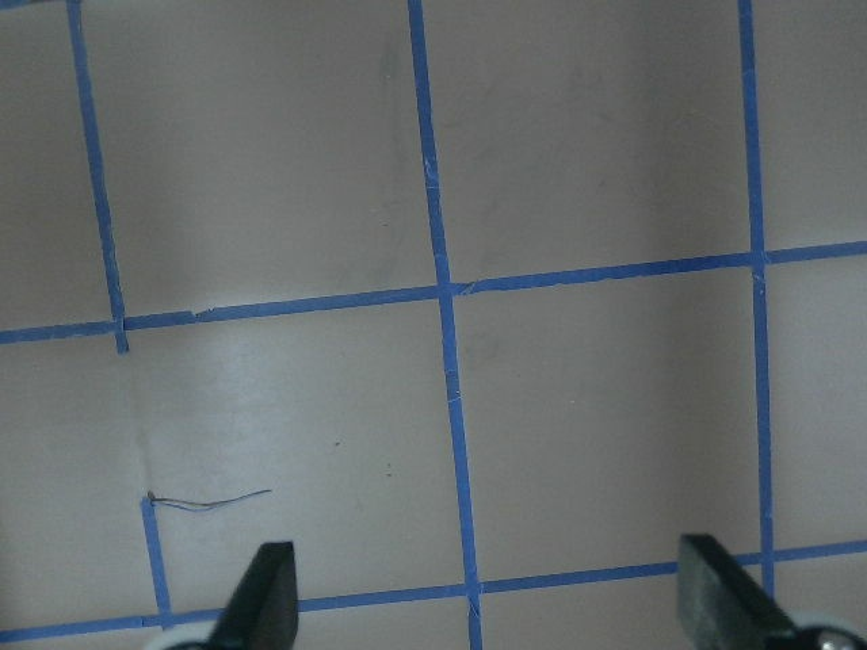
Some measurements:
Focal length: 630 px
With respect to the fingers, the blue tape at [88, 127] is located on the left.
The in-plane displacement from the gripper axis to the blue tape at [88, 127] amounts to 267 mm to the left and 170 mm up.
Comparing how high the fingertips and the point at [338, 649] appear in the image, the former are higher.
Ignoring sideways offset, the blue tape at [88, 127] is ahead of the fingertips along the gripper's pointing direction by 312 mm.
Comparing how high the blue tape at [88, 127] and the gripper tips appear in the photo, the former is higher.
